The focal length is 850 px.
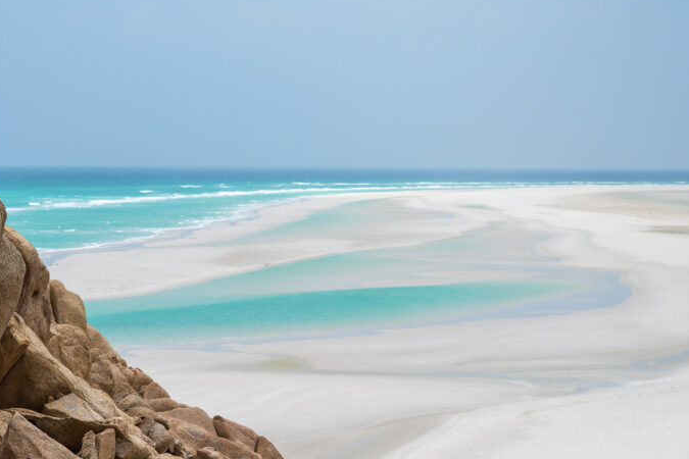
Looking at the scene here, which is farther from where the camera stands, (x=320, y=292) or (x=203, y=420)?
(x=320, y=292)

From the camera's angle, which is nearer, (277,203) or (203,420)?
(203,420)

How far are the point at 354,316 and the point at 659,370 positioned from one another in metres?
8.23

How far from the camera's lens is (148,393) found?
11220 mm

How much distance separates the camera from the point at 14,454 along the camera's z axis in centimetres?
588

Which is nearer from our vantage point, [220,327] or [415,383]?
[415,383]

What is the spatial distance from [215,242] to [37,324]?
110ft

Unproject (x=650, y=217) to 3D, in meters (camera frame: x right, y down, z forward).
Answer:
(19.91, -0.72, 57.28)

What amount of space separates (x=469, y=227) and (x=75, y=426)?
144ft

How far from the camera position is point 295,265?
3352 centimetres

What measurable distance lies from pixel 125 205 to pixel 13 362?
71.5m

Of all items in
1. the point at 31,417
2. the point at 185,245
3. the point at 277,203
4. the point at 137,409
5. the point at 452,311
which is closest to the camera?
the point at 31,417

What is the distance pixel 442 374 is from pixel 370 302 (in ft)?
26.1

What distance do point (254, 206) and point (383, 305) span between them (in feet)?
167

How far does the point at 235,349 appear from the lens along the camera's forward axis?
63.2ft

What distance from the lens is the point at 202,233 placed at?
1870 inches

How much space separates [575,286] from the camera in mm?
28736

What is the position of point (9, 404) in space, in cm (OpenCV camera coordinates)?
(-295, 154, 719)

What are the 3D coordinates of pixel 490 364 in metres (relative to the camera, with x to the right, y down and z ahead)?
(3.13, 2.92, 18.49)

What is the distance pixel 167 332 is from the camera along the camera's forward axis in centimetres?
2101

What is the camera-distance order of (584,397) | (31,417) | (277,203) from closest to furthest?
(31,417)
(584,397)
(277,203)

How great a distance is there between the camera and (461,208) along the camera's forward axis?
68.0 m

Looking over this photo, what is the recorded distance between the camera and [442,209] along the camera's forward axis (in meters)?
66.5
